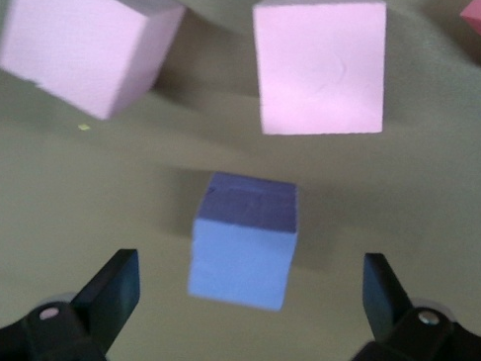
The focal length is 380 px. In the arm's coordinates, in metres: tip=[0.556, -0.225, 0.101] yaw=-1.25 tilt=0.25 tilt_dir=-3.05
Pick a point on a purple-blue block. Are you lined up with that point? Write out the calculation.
Purple-blue block: pixel (245, 225)
Where the gripper would land: (269, 165)
Gap right in the image ~ -0.010 m
Gap up in the image ~ -0.012 m
Image right, in the arm's axes = (cos(yaw), sin(yaw)) = (cos(-1.25), sin(-1.25)) = (0.315, -0.949)
Image up, in the arm's axes = (-sin(yaw), cos(yaw)) = (0.949, 0.315)
Move = gap right * image right + gap up * image up = -0.010 * (0.315, -0.949) + (-0.012) * (0.949, 0.315) = (-0.015, 0.006) m
New position = tip + move = (0.556, -0.225) + (-0.015, 0.006) = (0.541, -0.219) m
Distance to move = sqrt((-0.015)**2 + 0.006**2) = 0.016 m
Lined up (within 0.02 m)? 0.016 < 0.02, so yes
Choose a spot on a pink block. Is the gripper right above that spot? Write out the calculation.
Pink block: pixel (89, 32)
Where the gripper would land: (269, 165)
Gap right in the image ~ -0.078 m
Gap up in the image ~ 0.098 m
Image right, in the arm's axes = (cos(yaw), sin(yaw)) = (cos(-1.25), sin(-1.25)) = (0.315, -0.949)
Image up, in the arm's axes = (-sin(yaw), cos(yaw)) = (0.949, 0.315)
Move = gap right * image right + gap up * image up = -0.078 * (0.315, -0.949) + 0.098 * (0.949, 0.315) = (0.068, 0.105) m
New position = tip + move = (0.556, -0.225) + (0.068, 0.105) = (0.624, -0.120) m
Distance to move = sqrt(0.068**2 + 0.105**2) = 0.125 m
Lined up (within 0.02 m)? 0.125 >= 0.02, so no
